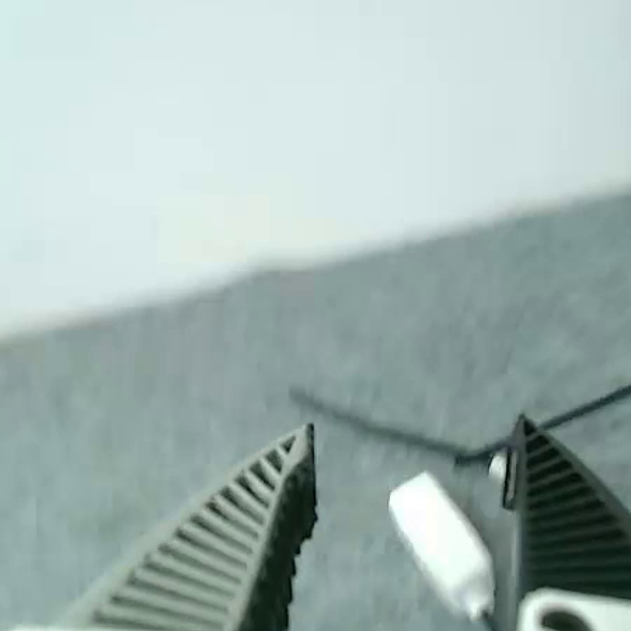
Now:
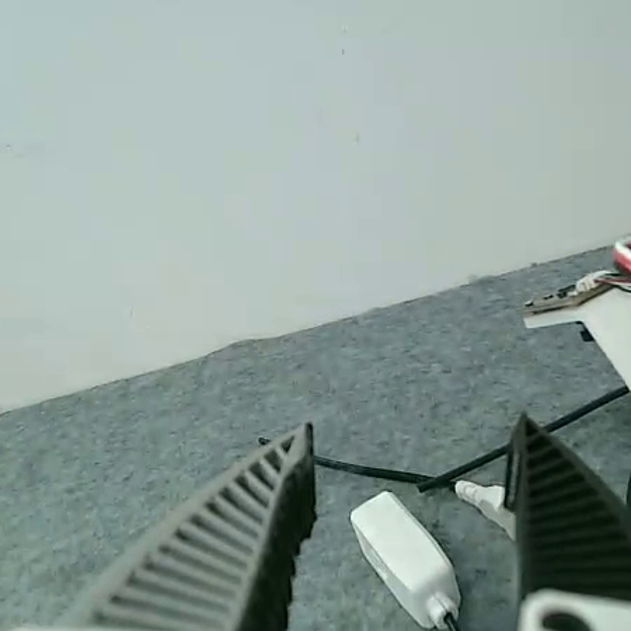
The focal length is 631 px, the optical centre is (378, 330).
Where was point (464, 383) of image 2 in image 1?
[500, 342]
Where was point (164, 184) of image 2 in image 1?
[184, 104]
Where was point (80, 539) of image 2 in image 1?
[115, 483]
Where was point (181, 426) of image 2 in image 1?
[208, 366]
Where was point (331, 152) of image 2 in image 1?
[368, 73]
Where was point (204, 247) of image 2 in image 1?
[227, 174]
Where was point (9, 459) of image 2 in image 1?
[33, 390]
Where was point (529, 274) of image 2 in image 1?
[566, 217]
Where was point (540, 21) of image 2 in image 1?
out of view
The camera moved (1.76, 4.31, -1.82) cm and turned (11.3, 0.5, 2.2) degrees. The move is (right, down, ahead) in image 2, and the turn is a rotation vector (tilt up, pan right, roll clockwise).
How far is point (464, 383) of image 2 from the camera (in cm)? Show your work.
Same point in image 1: (500, 342)
Lens distortion: small
With the camera's turn undone = (500, 342) rotated by (-11.3, -0.5, -2.2) degrees = (500, 464)
Shift in y = 464 − 383 = 81 px
Pixels from centre = 464 − 330 = 134 px
Depth = (focal length × move down − pixels from centre × move ahead) ÷ shift = (631 × 4.31 − 134 × (-1.82)) ÷ 81 = (2719.61 − (-243.88)) ÷ 81 = 2963.49 ÷ 81 = 36.6 cm
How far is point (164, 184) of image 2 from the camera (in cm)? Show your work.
Same point in image 1: (184, 104)
Lens distortion: small
With the camera's turn undone = (184, 104) rotated by (-11.3, -0.5, -2.2) degrees = (181, 244)
Shift in y = 244 − 184 = 60 px
Pixels from centre = 244 − 330 = -86 px
Depth = (focal length × move down − pixels from centre × move ahead) ÷ shift = (631 × 4.31 − (-86) × (-1.82)) ÷ 60 = (2719.61 − 156.52) ÷ 60 = 2563.09 ÷ 60 = 42.7 cm
